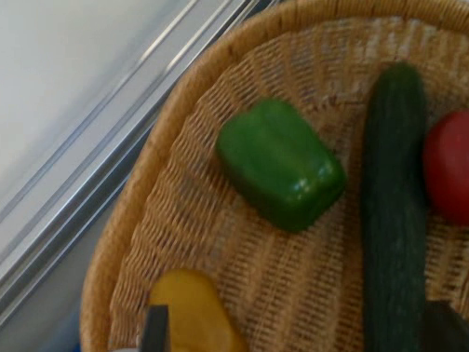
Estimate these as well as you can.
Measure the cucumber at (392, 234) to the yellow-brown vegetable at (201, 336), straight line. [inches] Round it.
They're about 5 inches apart.
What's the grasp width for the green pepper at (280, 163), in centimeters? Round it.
It's about 9 centimeters across.
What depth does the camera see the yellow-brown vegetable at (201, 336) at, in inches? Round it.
Maybe 13 inches.
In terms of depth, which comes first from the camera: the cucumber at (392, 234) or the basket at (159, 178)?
The cucumber.
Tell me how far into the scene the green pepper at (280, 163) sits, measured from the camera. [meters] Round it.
Its depth is about 0.36 meters.
